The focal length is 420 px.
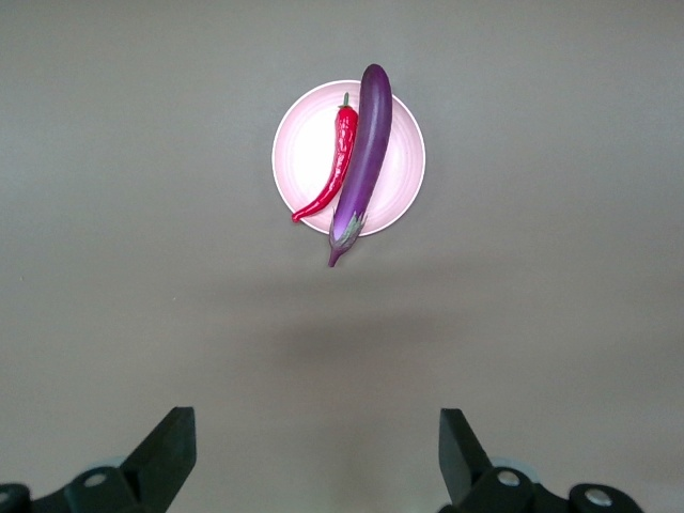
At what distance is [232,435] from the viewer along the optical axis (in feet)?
2.059

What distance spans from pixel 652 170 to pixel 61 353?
0.873 metres

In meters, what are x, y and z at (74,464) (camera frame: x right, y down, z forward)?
(-0.423, 0.317, 0.641)

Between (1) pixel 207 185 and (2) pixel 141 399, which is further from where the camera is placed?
(2) pixel 141 399

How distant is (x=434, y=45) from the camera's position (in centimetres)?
52.7

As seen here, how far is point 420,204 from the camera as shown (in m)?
0.563

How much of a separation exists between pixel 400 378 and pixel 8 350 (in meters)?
0.582

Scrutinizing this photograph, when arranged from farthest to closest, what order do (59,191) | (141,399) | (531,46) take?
(141,399) > (59,191) > (531,46)

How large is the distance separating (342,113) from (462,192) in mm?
191

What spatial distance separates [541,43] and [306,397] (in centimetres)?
57.8

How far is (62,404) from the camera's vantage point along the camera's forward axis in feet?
2.044

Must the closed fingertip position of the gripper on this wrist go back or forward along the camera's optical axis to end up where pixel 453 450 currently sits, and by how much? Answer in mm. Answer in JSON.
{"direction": "back", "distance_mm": 34}

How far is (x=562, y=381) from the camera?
60.4 centimetres

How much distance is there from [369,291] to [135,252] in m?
0.334

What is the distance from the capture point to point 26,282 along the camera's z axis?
1.934 ft

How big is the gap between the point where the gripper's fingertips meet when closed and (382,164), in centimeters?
38.6

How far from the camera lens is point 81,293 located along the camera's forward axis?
591mm

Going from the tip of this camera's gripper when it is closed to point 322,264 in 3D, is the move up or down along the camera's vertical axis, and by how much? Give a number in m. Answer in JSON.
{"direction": "up", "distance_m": 0.058}

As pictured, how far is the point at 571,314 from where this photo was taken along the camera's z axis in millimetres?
586

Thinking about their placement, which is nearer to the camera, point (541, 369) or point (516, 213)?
point (516, 213)

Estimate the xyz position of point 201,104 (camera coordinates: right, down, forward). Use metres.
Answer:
(-0.190, -0.207, 0.543)

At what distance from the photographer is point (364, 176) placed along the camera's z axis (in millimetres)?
492

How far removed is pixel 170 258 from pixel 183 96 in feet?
0.715

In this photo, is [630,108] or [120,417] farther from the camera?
[120,417]

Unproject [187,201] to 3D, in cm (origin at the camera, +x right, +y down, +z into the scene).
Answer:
(-21.6, -8.2, 56.6)

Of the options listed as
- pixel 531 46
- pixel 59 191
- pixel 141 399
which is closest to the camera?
pixel 531 46

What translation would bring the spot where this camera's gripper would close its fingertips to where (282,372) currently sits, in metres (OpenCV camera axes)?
(-0.082, 0.101, 0.444)
